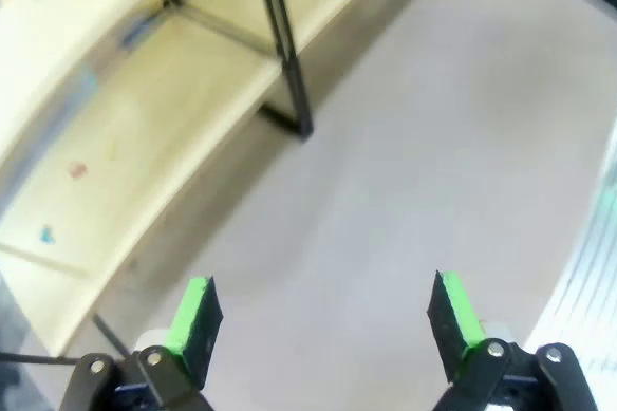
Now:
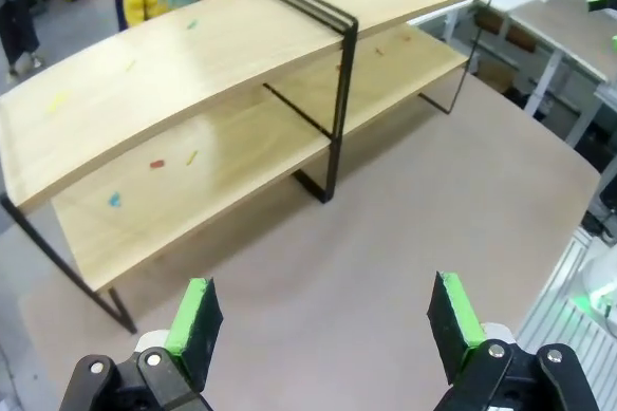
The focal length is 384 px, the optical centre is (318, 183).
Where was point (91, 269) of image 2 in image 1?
[48, 330]
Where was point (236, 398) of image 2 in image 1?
[256, 409]
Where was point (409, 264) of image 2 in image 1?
[427, 195]
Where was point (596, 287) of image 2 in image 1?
out of view
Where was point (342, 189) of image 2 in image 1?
[324, 115]
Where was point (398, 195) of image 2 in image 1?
[396, 106]
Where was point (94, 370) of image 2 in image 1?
on the gripper
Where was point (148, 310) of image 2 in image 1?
[137, 328]
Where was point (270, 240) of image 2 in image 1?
[250, 206]
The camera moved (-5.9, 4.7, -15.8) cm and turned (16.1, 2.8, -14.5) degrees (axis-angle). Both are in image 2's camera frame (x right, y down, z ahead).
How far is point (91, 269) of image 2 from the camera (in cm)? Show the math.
In image 1: (48, 330)
Lens distortion: too large to triangulate
Depth ≈ 41.0 cm
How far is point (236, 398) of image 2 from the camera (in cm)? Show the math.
In image 1: (256, 409)
Lens distortion: too large to triangulate
Depth ≈ 47.7 cm
